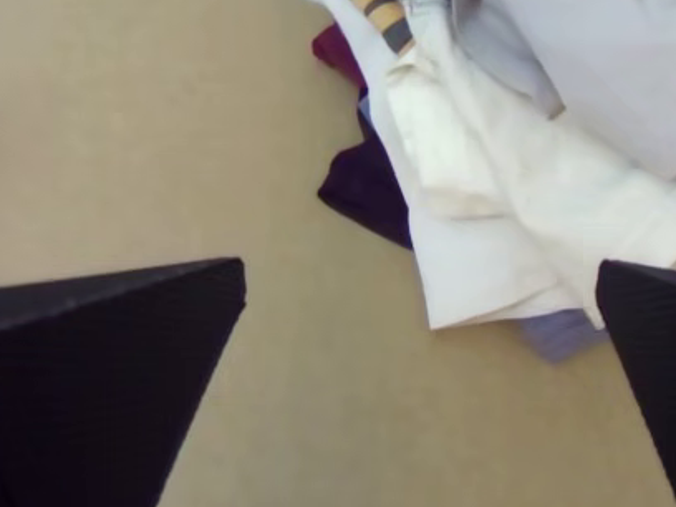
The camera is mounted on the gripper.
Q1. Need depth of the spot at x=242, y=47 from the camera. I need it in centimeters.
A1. 46.2 centimeters

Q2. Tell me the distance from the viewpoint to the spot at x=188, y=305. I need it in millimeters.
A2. 91 millimeters

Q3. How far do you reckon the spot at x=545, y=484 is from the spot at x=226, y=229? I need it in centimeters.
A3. 27.2 centimeters

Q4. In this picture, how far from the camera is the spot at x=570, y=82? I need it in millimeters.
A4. 251 millimeters

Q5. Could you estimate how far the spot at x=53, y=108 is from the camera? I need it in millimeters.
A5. 423 millimeters

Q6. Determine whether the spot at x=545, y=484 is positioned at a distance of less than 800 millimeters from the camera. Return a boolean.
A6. true

